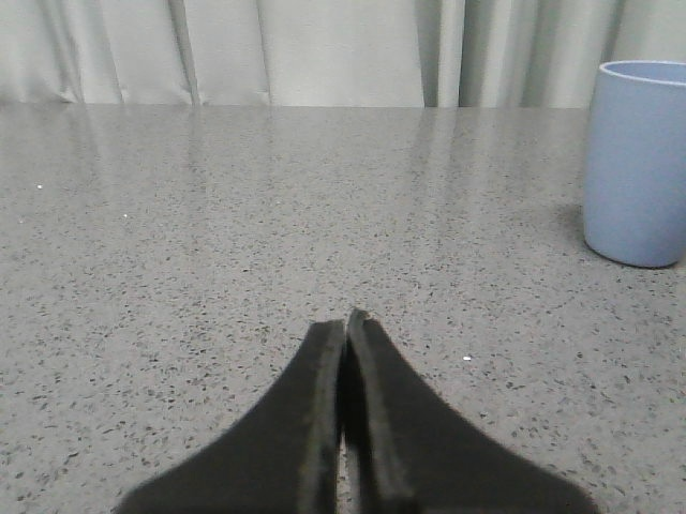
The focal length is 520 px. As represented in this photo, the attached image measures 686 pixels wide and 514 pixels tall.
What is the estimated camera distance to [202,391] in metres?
0.21

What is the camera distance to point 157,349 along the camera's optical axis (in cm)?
23.3

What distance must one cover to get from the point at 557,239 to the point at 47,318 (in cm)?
29.1

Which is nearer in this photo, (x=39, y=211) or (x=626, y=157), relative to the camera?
(x=626, y=157)

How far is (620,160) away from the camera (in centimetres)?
28.0

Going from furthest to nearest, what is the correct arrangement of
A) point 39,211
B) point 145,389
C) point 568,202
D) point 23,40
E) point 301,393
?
1. point 23,40
2. point 568,202
3. point 39,211
4. point 145,389
5. point 301,393

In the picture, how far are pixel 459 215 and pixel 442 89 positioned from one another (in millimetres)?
350

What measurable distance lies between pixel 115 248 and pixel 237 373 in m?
0.14

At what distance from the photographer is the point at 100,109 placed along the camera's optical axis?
62.8 cm

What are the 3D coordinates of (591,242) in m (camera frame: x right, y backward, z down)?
(0.150, -0.321, 0.006)

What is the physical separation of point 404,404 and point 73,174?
431 millimetres

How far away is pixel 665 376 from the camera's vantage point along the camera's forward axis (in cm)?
22.2

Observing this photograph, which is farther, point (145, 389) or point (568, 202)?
point (568, 202)

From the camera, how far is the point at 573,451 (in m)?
0.19

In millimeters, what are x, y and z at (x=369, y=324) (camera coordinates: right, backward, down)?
(5, -111, 20)

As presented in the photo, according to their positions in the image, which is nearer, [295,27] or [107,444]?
[107,444]

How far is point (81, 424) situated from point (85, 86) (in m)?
0.57

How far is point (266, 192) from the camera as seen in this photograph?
402 millimetres

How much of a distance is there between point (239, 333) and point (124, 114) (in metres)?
0.46

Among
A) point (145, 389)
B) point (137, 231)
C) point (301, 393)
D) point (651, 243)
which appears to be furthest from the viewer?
point (137, 231)

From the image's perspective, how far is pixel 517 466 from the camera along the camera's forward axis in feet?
0.21

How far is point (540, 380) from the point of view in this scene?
0.716 feet

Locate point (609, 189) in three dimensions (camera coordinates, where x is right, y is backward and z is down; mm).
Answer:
(146, -292, -24)
